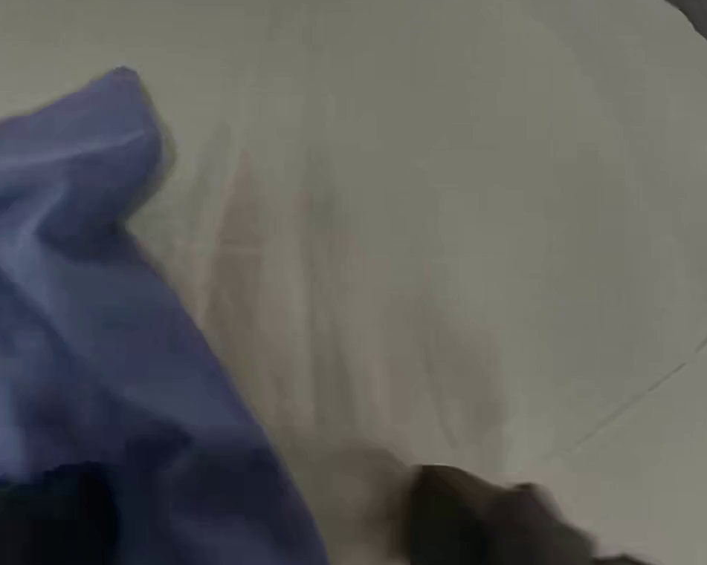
Input: does the surface at (250,355) exceed 5cm in distance from the camera
Output: Yep
Input: does the surface at (416,226) exceed 7.3cm in distance from the camera
Output: Yep
Input: does the surface at (328,257) exceed 30cm in distance from the camera
Output: Nope
